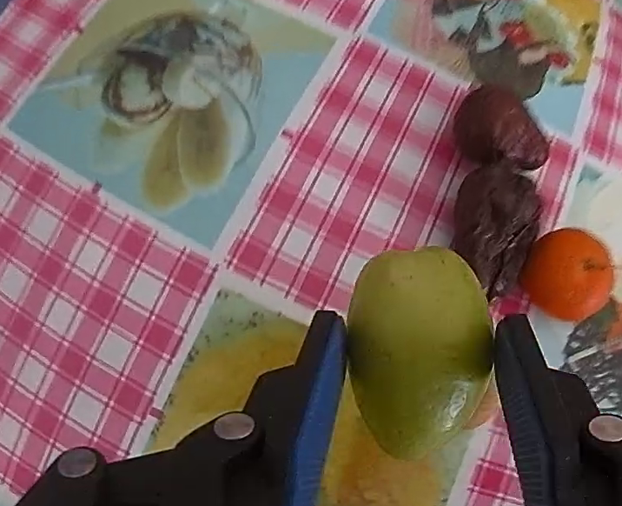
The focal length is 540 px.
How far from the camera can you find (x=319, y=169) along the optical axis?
0.722 ft

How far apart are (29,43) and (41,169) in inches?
2.70

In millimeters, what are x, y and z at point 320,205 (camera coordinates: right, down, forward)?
(4, -19, 217)

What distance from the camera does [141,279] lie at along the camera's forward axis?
0.662 feet

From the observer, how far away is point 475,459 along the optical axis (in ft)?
0.65

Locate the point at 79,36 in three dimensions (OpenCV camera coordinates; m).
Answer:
(-0.115, -0.097, 0.224)

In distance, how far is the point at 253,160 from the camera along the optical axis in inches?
8.60

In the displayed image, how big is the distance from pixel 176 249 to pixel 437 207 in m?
0.11

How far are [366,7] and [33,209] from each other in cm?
18.1

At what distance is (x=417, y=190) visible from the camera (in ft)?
0.73

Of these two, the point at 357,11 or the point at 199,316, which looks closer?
the point at 199,316

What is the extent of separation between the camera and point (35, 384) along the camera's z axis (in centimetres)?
18.6

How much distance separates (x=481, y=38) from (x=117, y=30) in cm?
18.1

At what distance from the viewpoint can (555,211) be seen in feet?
0.74

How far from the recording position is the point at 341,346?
11.8cm

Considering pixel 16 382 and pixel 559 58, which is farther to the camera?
pixel 559 58

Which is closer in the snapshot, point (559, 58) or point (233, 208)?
point (233, 208)

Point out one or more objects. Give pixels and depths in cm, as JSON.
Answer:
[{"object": "green pear-like fruit", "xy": [420, 348], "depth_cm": 11.7}]
